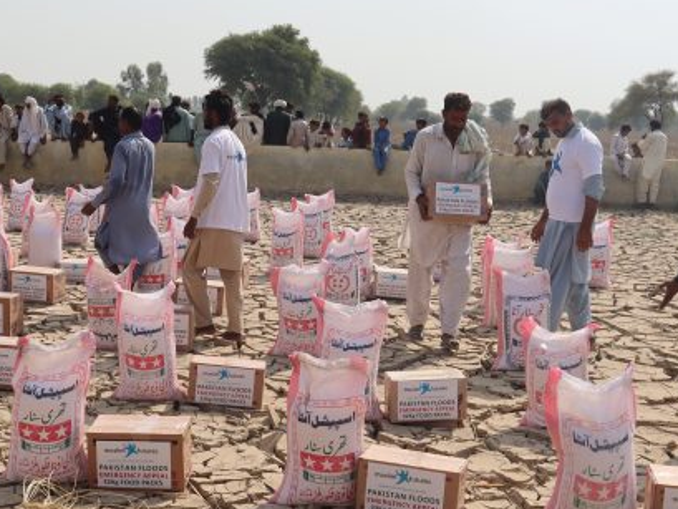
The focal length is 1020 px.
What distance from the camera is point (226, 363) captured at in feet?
17.6

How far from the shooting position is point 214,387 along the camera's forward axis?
5.36 m

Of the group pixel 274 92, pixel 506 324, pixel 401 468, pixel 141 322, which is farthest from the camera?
pixel 274 92

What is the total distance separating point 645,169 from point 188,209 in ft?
30.4

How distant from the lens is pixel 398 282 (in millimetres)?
8310

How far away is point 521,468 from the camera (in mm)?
4769

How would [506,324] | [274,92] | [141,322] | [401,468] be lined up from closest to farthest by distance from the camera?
[401,468]
[141,322]
[506,324]
[274,92]

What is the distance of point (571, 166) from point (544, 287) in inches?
29.6

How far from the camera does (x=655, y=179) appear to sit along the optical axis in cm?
1674

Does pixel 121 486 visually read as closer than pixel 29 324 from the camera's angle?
Yes

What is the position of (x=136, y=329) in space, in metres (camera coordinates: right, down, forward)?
(-1.06, 0.39, 5.31)

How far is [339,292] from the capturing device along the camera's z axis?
295 inches

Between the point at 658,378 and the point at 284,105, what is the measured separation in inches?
491

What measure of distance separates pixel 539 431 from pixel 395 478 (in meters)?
1.43

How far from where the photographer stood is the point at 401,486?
408 cm

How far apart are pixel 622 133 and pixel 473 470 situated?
13.5m

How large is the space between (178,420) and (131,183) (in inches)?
108

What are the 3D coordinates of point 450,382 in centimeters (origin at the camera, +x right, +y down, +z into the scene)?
(56, 65, 523)

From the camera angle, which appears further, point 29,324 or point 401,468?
point 29,324

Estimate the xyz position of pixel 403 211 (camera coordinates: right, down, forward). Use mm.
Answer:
(941, -632, 15073)

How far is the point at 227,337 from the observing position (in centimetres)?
663

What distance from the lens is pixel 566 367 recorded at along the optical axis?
5.27 m

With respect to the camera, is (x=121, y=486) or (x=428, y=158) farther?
(x=428, y=158)
